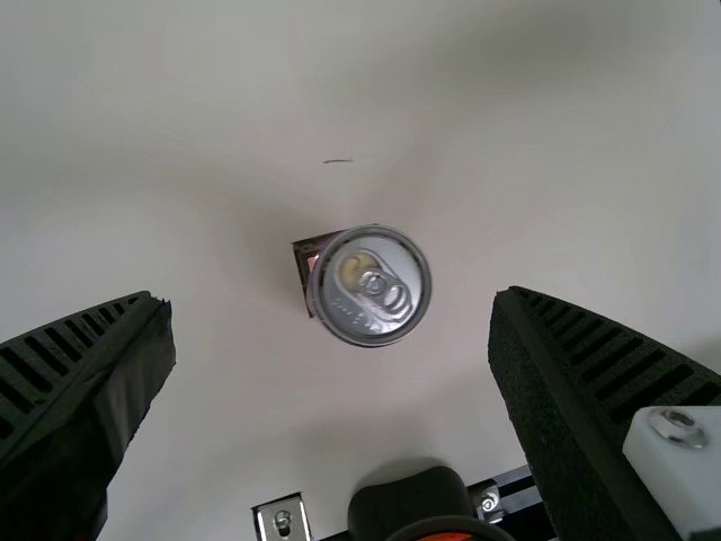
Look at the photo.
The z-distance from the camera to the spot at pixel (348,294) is 19.6 centimeters.
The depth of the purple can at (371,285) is 19.7 centimeters.
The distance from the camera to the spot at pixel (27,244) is 31.9 centimeters.
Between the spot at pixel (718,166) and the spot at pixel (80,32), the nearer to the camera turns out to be the spot at pixel (80,32).
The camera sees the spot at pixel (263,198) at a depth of 34.5 centimeters.
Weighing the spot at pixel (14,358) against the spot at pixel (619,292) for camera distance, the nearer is the spot at pixel (14,358).
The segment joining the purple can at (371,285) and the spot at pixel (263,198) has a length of 17.9 centimeters.
